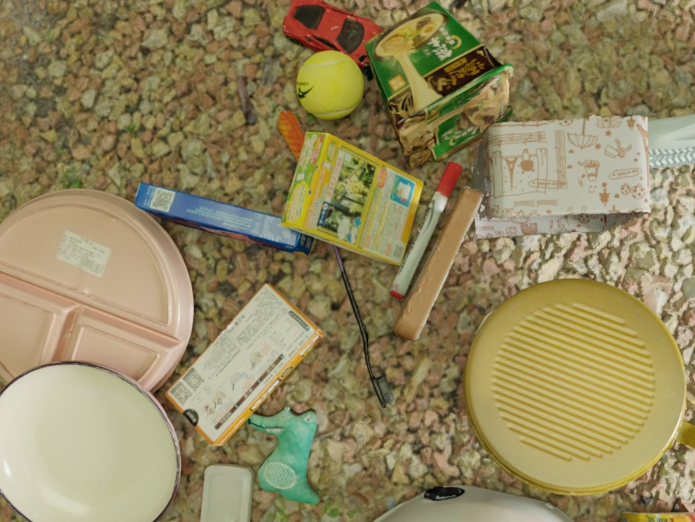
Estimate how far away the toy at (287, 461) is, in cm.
77.9
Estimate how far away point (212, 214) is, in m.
0.747
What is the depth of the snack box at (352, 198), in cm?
73.2
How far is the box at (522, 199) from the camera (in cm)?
69.6
